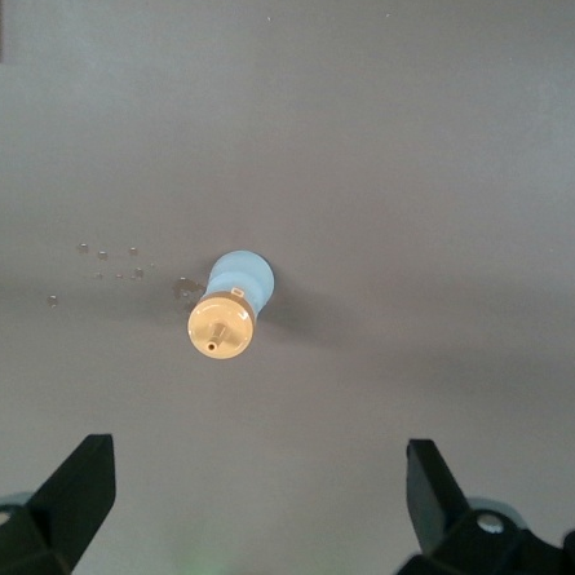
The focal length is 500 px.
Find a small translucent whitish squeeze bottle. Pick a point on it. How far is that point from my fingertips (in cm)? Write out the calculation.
Where the fingertips would meet: pixel (264, 448), depth ≈ 16.4 cm
Small translucent whitish squeeze bottle: pixel (240, 281), depth ≈ 46.0 cm
Forward = object depth - fingertip depth = 46.0 - 16.4 = 29.6 cm
Right of the fingertips ≈ -4.1 cm
Down from the fingertips ≈ -4.7 cm
Straight-line distance = sqrt(forward^2 + right^2 + down^2) = sqrt(29.6^2 + (-4.1)^2 + (-4.7)^2) = 30.2 cm
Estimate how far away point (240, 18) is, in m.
0.499
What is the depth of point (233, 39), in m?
0.504
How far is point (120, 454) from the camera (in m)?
0.618
